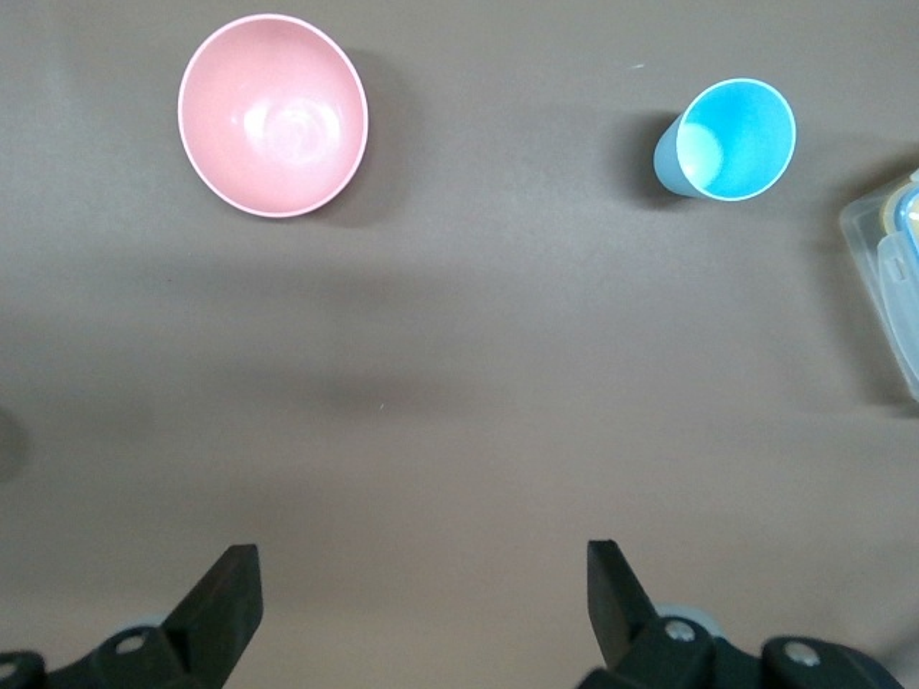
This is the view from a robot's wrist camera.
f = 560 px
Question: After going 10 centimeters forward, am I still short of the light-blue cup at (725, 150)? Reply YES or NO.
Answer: YES.

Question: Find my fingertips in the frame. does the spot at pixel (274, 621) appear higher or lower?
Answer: Lower.

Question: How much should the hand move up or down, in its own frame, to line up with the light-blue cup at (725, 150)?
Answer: Up 18.0 centimeters.

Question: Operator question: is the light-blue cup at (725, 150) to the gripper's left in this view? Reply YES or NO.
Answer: NO.

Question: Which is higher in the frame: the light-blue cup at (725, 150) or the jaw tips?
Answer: The light-blue cup at (725, 150).

